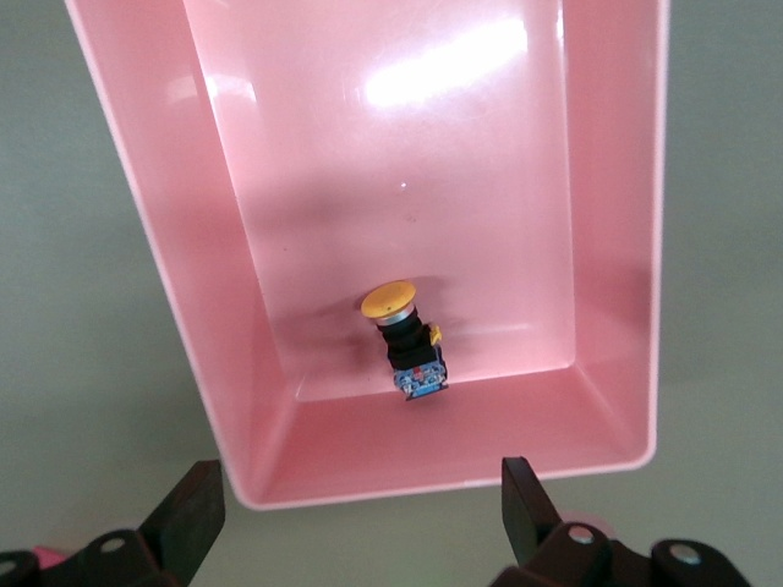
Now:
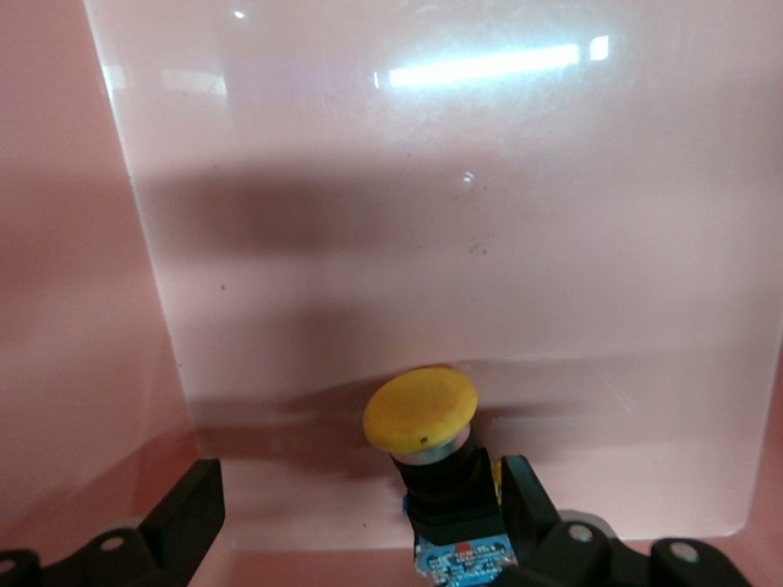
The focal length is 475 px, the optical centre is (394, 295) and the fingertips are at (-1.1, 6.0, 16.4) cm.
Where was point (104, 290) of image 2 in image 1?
[229, 253]
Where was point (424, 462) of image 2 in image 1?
[391, 323]
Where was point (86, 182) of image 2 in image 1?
[217, 200]
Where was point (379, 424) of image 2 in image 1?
[368, 307]
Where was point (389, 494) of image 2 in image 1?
[379, 359]
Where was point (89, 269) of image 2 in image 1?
[223, 242]
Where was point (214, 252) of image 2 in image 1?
[279, 230]
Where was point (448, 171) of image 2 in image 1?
[393, 182]
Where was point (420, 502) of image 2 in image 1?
[392, 348]
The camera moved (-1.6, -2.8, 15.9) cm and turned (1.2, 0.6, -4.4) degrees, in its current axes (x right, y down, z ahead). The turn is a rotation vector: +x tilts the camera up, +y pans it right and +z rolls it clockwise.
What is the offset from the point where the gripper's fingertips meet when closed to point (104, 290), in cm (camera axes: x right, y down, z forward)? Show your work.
Same point in image 1: (229, 253)
Lens distortion: small
With the camera's turn undone = (229, 253) rotated by (-1.2, -0.6, 4.4) degrees = (227, 250)
Disparity in x = 227 − 104 = 123 px
Pixels from centre = 227 − 394 = -167 px
Depth = (focal length × move right − pixels from centre × move ahead) ÷ disparity = (475 × (-1.6) − (-167) × 15.9) ÷ 123 = (-760 − (-2655.3)) ÷ 123 = 1895.3 ÷ 123 = 15.4 cm
Right of the camera = (x − centre x) × depth ÷ focal length = (104 − 394) × 15.4 ÷ 475 = -9.4 cm
Down from the camera = (y − centre y) × depth ÷ focal length = (290 − 295) × 15.4 ÷ 475 = -0.2 cm
Offset = (right, down, depth) − fingertips = (-9.4, -0.2, 15.4) − (-1.1, 6.0, 16.4) = (-8.3, -6.2, -1.0) cm
Between the fingers? no
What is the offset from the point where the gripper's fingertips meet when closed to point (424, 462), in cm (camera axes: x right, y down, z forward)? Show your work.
Same point in image 1: (391, 323)
Lens distortion: small
With the camera's turn undone = (391, 323) rotated by (-1.2, -0.6, 4.4) degrees = (383, 332)
Disparity in y = 332 − 462 = -130 px
Pixels from centre = 332 − 295 = 37 px
Depth = (focal length × move down − pixels from centre × move ahead) ÷ disparity = (475 × (-2.8) − 37 × 15.9) ÷ (-130) = (-1330 − 588.3) ÷ (-130) = -1918.3 ÷ (-130) = 14.8 cm
Right of the camera = (x − centre x) × depth ÷ focal length = (424 − 394) × 14.8 ÷ 475 = 0.9 cm
Down from the camera = (y − centre y) × depth ÷ focal length = (462 − 295) × 14.8 ÷ 475 = 5.2 cm
Offset = (right, down, depth) − fingertips = (0.9, 5.2, 14.8) − (-1.1, 6.0, 16.4) = (2.0, -0.8, -1.6) cm
Between the fingers? maybe
